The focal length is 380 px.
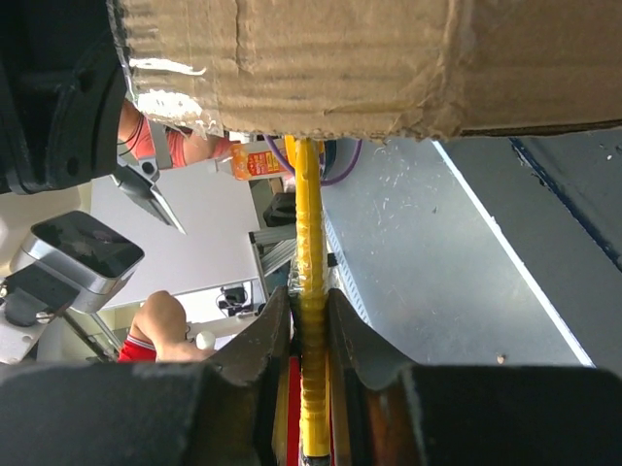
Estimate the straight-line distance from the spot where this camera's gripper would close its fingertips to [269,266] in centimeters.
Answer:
235.7

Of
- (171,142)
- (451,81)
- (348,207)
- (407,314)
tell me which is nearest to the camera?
(451,81)

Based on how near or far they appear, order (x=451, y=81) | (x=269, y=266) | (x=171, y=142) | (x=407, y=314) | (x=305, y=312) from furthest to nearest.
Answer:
1. (x=269, y=266)
2. (x=171, y=142)
3. (x=407, y=314)
4. (x=305, y=312)
5. (x=451, y=81)

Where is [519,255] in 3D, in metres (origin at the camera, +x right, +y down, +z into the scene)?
(0.157, 0.014, 0.290)

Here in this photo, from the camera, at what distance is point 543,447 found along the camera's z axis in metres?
0.03

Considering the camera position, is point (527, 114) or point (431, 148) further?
point (431, 148)

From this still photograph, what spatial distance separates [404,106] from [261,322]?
0.06 metres

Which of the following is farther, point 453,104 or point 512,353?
point 512,353

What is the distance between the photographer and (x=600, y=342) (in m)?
0.24

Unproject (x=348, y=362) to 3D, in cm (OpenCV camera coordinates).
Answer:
(0.6, 2.4, 7.2)

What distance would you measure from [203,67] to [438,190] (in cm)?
33.7

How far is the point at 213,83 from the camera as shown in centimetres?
7.4

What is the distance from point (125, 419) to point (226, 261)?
2326mm

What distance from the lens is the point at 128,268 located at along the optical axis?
18.0 centimetres

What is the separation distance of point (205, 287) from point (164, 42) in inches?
89.20

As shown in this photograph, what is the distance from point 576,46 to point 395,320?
0.49m

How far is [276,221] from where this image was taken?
2.48m

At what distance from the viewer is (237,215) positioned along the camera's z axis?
2.38 meters

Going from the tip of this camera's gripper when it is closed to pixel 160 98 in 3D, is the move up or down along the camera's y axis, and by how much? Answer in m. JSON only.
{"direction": "up", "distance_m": 0.049}

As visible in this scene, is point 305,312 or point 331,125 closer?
point 331,125

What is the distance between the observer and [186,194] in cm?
229.6

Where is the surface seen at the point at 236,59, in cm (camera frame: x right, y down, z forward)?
(-1.5, -3.4, 7.1)

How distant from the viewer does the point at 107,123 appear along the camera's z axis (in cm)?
15.7

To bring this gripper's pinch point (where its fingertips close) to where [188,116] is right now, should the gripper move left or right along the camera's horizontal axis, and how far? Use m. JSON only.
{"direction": "left", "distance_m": 0.025}

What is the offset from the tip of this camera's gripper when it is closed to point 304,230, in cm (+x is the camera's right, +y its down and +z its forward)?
(-0.1, -2.1, -2.8)

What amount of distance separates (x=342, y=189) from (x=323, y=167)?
5.2cm

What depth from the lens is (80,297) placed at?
16.6 centimetres
